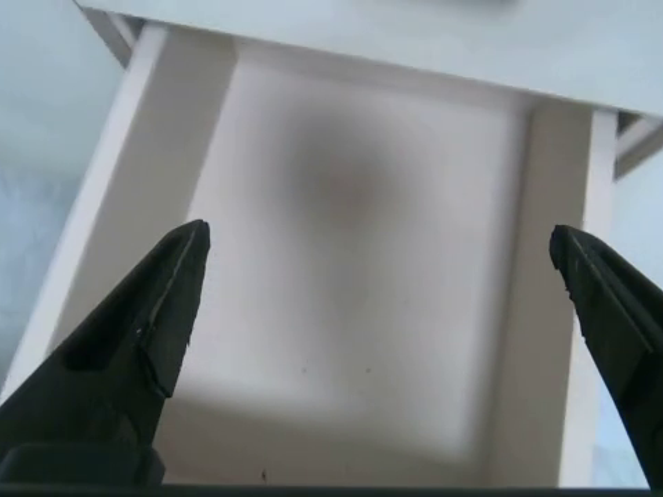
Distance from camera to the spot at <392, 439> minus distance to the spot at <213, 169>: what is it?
approx. -57 mm
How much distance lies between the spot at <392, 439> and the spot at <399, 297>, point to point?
approx. 121 mm
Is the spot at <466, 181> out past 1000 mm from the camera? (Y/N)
N
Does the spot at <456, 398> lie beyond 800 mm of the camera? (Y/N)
N
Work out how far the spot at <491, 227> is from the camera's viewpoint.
approx. 408 mm
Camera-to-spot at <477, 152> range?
approx. 425 mm
